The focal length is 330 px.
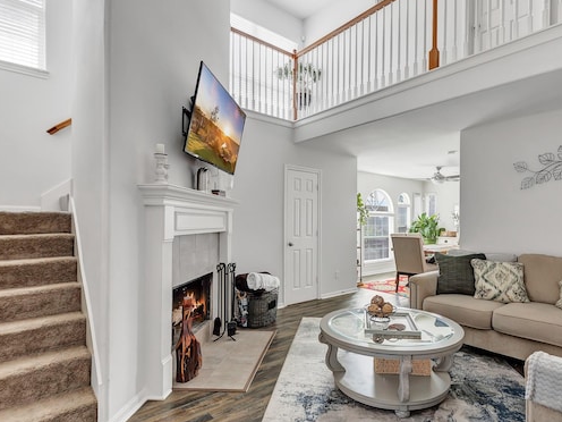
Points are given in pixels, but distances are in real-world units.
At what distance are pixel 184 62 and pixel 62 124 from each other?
1.77 meters

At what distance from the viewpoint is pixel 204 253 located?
3.20 metres

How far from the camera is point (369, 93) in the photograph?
3605 mm

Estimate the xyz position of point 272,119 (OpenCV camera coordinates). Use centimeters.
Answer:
(-10, -127, 463)

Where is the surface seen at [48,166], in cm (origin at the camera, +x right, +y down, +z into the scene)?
(-248, -48, 382)

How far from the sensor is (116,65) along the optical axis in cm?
217

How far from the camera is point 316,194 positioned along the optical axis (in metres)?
5.17

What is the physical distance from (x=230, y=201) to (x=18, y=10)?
2.94m

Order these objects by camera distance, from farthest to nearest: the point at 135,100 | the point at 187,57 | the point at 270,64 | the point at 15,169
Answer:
the point at 270,64
the point at 15,169
the point at 187,57
the point at 135,100

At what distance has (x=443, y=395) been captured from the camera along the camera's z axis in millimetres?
2062

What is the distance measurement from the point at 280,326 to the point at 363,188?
4.42 meters

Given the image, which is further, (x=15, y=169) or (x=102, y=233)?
(x=15, y=169)

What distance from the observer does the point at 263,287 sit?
3857mm

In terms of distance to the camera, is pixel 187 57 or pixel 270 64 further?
pixel 270 64

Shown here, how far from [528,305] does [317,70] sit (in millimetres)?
3810

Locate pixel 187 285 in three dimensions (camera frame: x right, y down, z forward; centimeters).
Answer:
(-83, 67, 308)

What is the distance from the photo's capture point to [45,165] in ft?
12.5

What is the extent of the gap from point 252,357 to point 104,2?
2.80 metres

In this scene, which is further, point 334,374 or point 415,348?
point 334,374

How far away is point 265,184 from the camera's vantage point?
181 inches

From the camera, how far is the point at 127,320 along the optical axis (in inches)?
86.8

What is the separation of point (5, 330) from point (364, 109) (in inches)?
140

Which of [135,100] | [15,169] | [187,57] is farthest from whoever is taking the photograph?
[15,169]
